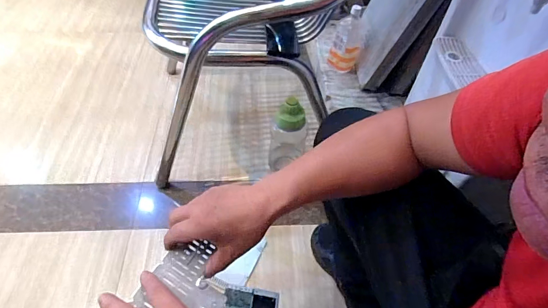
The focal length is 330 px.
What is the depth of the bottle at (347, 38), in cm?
115.2
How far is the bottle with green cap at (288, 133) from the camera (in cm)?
92.5
